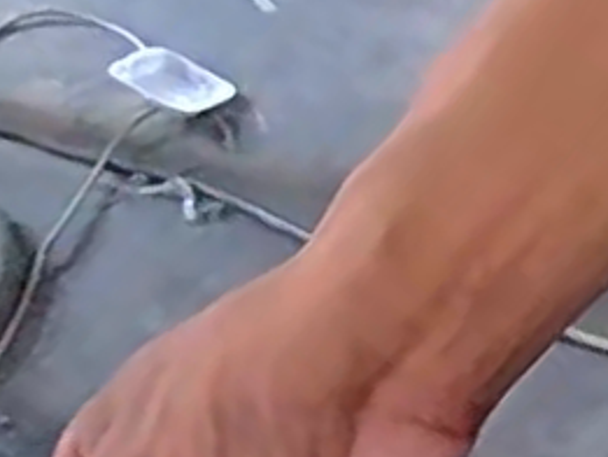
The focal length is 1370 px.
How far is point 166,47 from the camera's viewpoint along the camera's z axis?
1630mm

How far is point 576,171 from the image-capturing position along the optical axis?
0.306 metres

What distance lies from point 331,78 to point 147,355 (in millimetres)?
1354

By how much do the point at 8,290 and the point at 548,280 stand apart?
1.028 metres

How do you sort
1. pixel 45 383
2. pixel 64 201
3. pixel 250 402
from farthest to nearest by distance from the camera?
1. pixel 64 201
2. pixel 45 383
3. pixel 250 402

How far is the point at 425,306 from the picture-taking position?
0.303 metres

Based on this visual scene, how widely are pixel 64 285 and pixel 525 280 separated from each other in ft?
3.398

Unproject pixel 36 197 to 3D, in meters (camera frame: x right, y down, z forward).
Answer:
(-0.278, -0.033, 1.410)

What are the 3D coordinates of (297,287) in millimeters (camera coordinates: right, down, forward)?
(-2, 13, 308)

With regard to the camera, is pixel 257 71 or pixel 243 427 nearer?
pixel 243 427

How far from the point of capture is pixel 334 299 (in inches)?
11.81

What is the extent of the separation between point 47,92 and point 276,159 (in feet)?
0.970

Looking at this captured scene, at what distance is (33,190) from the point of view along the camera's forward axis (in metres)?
1.420

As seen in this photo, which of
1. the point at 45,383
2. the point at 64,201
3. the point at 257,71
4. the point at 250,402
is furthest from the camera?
the point at 257,71

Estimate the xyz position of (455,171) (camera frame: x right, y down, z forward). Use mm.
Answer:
(33, -12, 305)

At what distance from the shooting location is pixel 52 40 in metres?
1.709

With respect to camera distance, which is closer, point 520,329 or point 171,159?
point 520,329

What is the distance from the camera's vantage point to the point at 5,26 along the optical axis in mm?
1730

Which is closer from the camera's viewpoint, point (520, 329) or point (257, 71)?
point (520, 329)

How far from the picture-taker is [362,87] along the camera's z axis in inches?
65.90

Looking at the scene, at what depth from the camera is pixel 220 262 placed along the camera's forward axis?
136.7cm

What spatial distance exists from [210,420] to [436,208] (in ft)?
0.223

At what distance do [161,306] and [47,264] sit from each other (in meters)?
0.120
